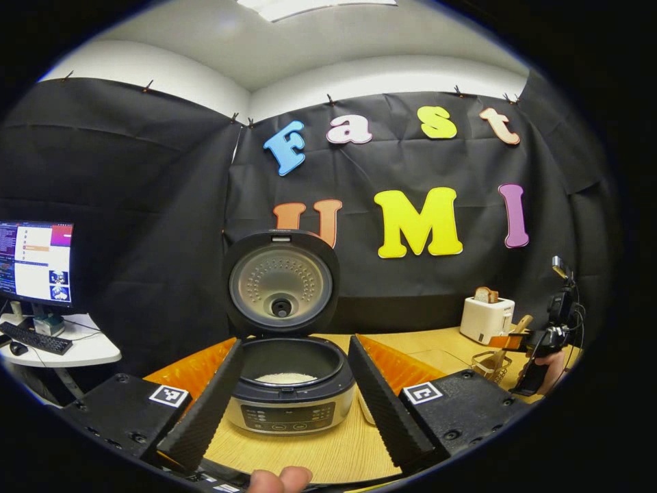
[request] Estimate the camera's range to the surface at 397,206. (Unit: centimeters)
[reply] Approx. 79.1 centimeters.
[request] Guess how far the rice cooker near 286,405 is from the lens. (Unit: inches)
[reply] Approx. 7.3 inches.
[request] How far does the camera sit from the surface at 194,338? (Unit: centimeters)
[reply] Approx. 78.8 centimeters.
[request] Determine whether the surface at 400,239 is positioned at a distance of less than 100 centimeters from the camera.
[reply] Yep.
